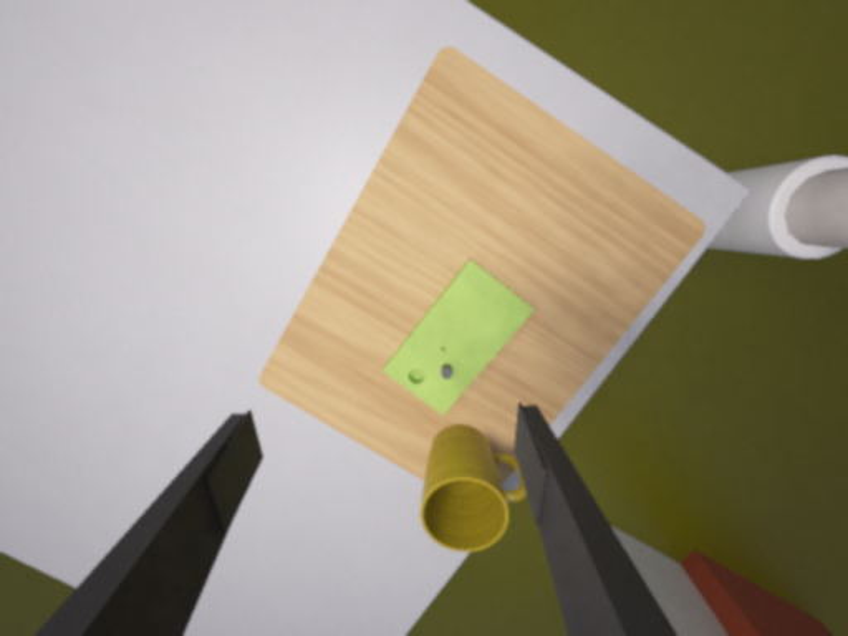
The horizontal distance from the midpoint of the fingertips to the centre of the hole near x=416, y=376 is 112 mm.
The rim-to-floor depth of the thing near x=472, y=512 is 95 mm.
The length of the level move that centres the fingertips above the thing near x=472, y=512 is 212 mm.
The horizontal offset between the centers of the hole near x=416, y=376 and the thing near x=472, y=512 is 110 mm.
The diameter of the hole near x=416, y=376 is 18 mm.
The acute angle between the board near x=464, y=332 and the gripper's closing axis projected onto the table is 51 deg.
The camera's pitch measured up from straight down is 14 deg.
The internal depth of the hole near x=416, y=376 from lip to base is 14 mm.
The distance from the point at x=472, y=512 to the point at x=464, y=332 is 187 mm.
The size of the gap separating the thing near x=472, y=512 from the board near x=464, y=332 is 21 mm.
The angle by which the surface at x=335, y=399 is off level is 0 deg.
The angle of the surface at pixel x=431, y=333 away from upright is 90 deg.
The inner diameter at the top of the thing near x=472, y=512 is 74 mm.
